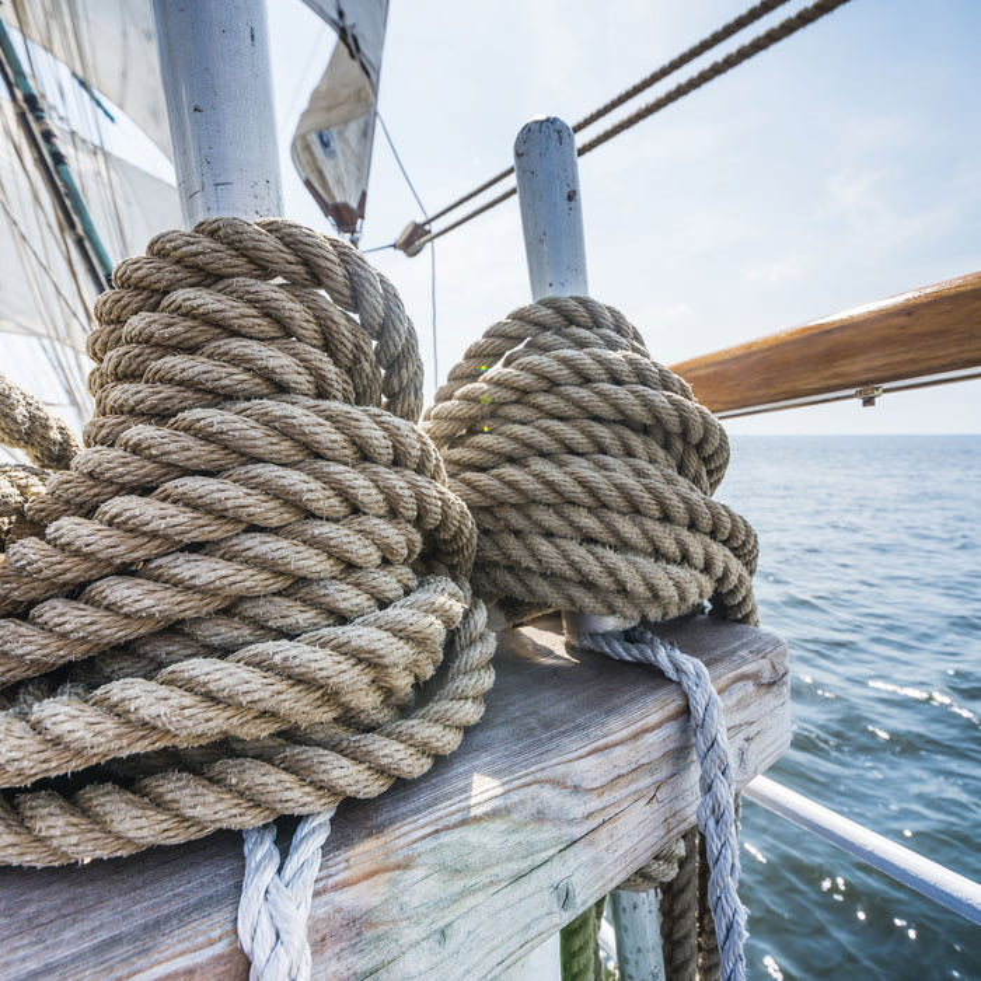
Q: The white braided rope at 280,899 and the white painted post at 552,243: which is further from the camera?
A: The white painted post.
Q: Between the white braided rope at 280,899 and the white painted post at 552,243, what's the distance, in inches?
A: ~13.6 in.
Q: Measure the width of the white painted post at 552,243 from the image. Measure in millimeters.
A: ~32 mm.
